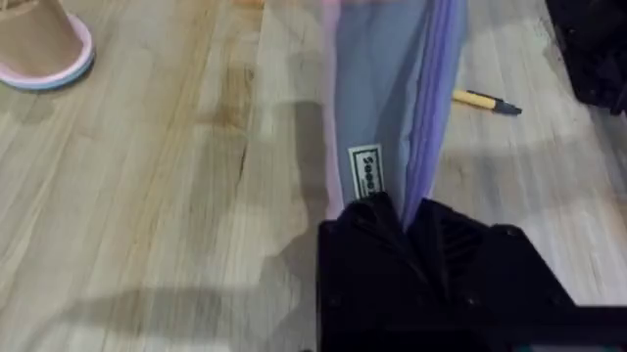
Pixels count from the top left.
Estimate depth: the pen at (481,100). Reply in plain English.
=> In camera coordinates, the pen at (481,100) has a depth of 38.6 centimetres.
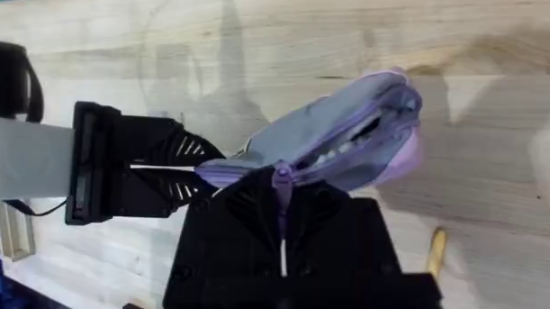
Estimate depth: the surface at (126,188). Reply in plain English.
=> In camera coordinates, the surface at (126,188) has a depth of 28.4 centimetres.
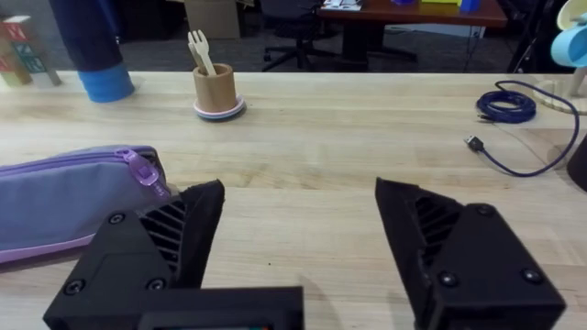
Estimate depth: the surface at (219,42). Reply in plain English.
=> In camera coordinates, the surface at (219,42) has a depth of 312.1 centimetres.
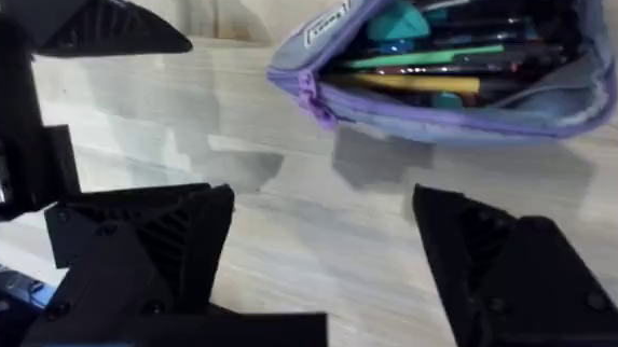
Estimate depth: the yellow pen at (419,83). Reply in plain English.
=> In camera coordinates, the yellow pen at (419,83) has a depth of 26.9 centimetres.
